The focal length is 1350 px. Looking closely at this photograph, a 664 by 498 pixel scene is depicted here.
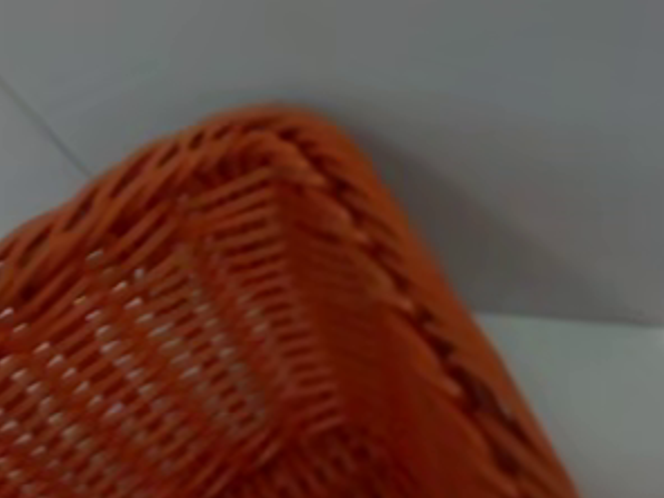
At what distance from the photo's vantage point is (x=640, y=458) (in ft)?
1.08

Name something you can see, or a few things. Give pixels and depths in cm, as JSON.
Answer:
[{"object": "basket", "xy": [205, 481], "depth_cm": 36.9}]

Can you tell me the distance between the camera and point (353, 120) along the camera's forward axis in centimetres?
29.4

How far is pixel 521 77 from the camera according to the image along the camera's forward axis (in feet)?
0.84

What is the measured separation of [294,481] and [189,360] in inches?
1.78

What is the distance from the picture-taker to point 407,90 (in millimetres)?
276

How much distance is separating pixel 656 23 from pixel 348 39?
65mm

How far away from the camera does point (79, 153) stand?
1.190 ft

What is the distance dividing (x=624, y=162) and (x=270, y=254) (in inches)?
3.63

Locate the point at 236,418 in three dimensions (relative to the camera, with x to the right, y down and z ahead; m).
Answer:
(-0.025, 0.045, 0.363)

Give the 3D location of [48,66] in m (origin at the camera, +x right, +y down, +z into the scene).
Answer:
(-0.066, -0.043, 0.323)

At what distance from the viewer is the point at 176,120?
0.32 metres

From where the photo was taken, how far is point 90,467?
0.36 metres

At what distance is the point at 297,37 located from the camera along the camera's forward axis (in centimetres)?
27.3

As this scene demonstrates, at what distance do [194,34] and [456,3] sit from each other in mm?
66
